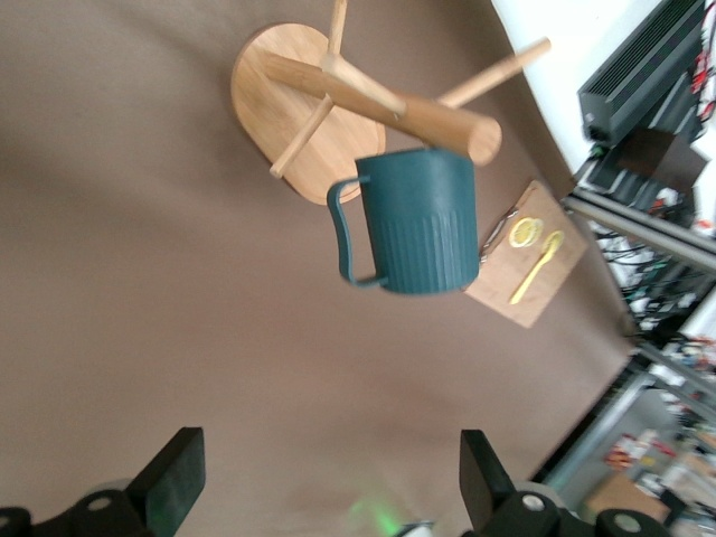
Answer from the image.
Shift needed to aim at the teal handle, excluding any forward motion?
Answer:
0.9 cm to the left / 10.6 cm up
